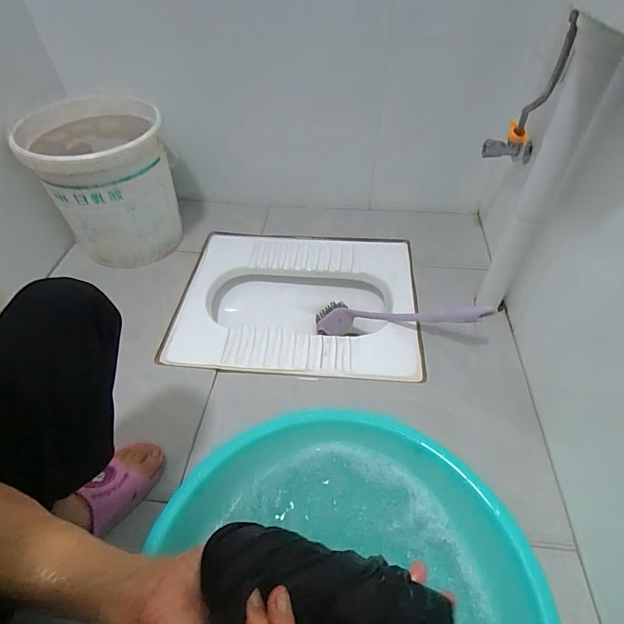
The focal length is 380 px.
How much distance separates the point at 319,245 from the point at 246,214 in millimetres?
307

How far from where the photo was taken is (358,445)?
1.778 feet

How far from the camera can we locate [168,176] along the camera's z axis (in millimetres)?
935

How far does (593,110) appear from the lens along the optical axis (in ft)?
1.853

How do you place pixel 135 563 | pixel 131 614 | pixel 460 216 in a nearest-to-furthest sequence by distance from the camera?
pixel 131 614
pixel 135 563
pixel 460 216

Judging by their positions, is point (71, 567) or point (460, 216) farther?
point (460, 216)

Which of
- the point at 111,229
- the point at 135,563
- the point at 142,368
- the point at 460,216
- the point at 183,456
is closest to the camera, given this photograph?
the point at 135,563

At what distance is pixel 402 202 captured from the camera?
1.144m

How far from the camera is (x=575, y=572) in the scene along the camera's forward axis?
1.706 ft

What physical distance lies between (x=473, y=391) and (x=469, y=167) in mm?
593

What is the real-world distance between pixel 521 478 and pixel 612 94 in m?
0.601

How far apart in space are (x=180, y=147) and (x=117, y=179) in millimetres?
431

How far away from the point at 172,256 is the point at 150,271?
0.068 m

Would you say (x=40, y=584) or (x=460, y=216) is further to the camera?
(x=460, y=216)

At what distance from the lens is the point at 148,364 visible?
787 millimetres

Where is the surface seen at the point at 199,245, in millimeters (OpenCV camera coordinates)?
(-307, -182, 1051)

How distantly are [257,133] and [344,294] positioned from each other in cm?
50.7

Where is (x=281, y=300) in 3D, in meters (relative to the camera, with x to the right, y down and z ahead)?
(-0.086, -0.031, 1.064)

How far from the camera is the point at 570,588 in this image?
51.4cm

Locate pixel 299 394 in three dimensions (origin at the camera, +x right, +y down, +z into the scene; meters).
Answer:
(-0.025, 0.164, 0.769)

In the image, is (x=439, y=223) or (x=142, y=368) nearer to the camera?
(x=142, y=368)

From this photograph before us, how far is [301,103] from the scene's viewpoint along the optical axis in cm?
91.7

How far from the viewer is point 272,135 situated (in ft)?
3.406
